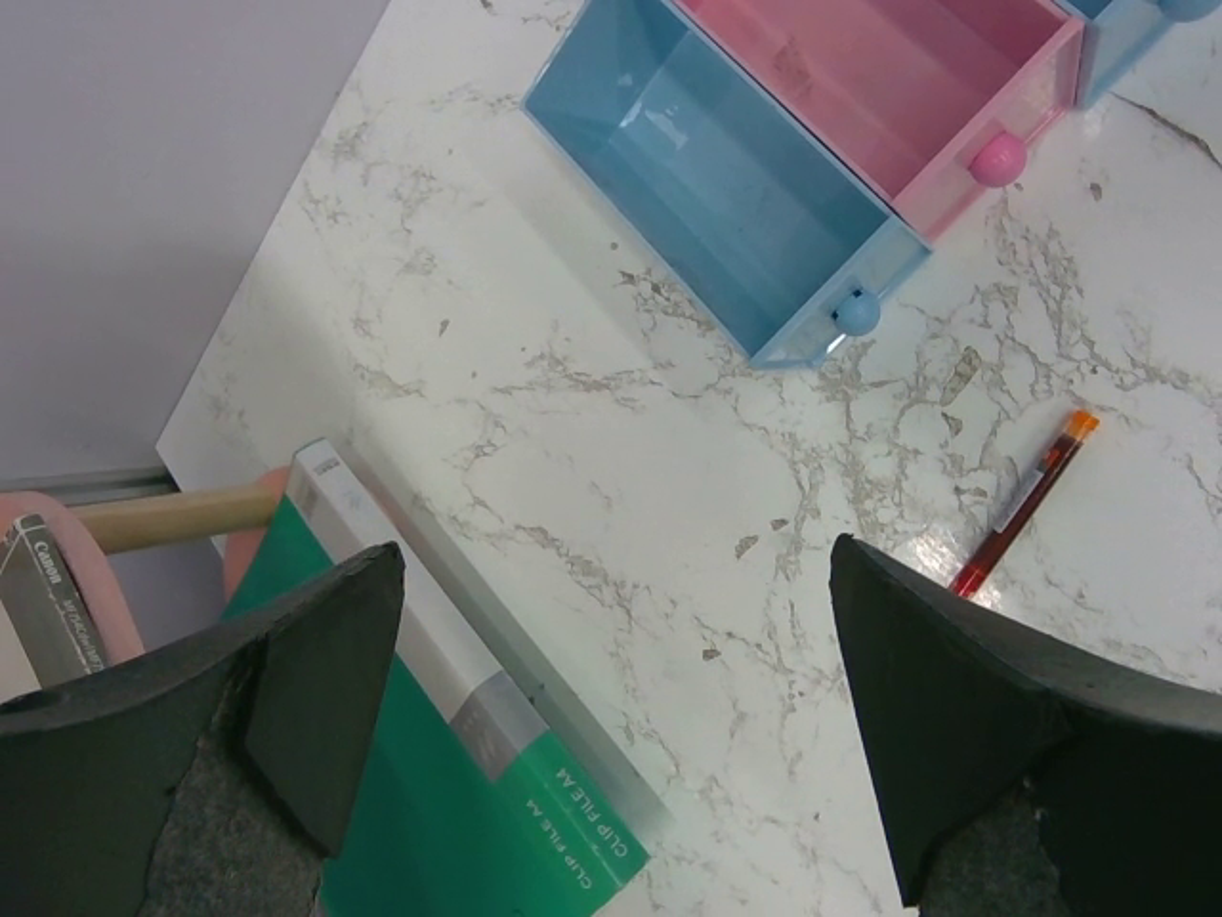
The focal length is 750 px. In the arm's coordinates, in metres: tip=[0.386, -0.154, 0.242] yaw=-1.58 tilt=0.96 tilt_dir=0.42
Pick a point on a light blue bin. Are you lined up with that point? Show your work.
Light blue bin: pixel (778, 239)
Where the gripper would land if lowered straight down: (873, 481)
Offset right in the image ≈ -0.042 m
Offset up in the image ≈ 0.114 m
Image right, in the arm's axes = (cos(yaw), sin(yaw)) = (cos(-1.58), sin(-1.58)) = (-0.009, -1.000)
Image up, in the arm's axes = (-sin(yaw), cos(yaw)) = (1.000, -0.009)
Move = offset right × image right + offset up × image up = -0.042 × (-0.009, -1.000) + 0.114 × (1.000, -0.009) = (0.114, 0.041) m
Target = tip + move = (0.386, -0.154) + (0.114, 0.041) = (0.500, -0.113) m
Distance to move = √(0.114² + 0.041²) = 0.121 m
Lined up (within 0.02 m)? 0.121 ≥ 0.02, so no
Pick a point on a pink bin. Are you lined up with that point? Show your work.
Pink bin: pixel (930, 94)
Where the gripper would land if lowered straight down: (873, 481)
Offset right in the image ≈ 0.025 m
Offset up in the image ≈ 0.166 m
Image right, in the arm's axes = (cos(yaw), sin(yaw)) = (cos(-1.58), sin(-1.58)) = (-0.009, -1.000)
Image up, in the arm's axes = (-sin(yaw), cos(yaw)) = (1.000, -0.009)
Move = offset right × image right + offset up × image up = 0.025 × (-0.009, -1.000) + 0.166 × (1.000, -0.009) = (0.166, -0.026) m
Target = tip + move = (0.386, -0.154) + (0.166, -0.026) = (0.552, -0.180) m
Distance to move = √(0.166² + (-0.026)²) = 0.168 m
Lined up (within 0.02 m)? 0.168 ≥ 0.02, so no
